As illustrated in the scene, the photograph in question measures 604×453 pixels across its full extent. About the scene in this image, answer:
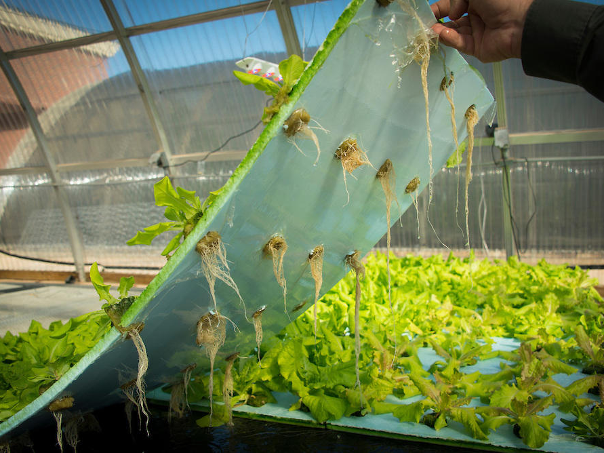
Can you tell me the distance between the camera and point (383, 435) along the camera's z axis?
1071mm

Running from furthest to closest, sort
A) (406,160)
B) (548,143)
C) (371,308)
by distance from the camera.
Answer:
1. (548,143)
2. (371,308)
3. (406,160)

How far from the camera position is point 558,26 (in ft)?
2.40

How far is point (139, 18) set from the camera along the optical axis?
10.2 feet

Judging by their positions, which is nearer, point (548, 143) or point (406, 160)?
point (406, 160)

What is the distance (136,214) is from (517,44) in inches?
148

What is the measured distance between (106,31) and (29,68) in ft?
2.66

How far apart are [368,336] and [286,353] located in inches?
12.4

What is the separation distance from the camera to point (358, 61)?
0.74m

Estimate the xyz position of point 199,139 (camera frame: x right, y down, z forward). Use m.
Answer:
(-0.92, -0.78, 3.64)

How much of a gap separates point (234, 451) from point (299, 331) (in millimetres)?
544

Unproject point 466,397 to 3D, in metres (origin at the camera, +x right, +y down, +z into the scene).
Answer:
(0.47, 0.49, 1.15)

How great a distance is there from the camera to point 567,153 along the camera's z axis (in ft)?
9.87

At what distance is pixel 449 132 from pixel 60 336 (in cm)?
146

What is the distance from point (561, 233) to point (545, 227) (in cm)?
12

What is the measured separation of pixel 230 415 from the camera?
1129 millimetres

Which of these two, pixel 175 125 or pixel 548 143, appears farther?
pixel 175 125

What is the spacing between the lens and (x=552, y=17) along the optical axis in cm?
74

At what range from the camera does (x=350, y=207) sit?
100 centimetres

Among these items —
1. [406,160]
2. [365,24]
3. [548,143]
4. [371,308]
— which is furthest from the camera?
[548,143]

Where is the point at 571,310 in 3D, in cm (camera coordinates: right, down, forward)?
(125, 39, 186)

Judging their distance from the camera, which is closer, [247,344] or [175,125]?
[247,344]

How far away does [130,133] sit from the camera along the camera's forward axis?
3.73 meters
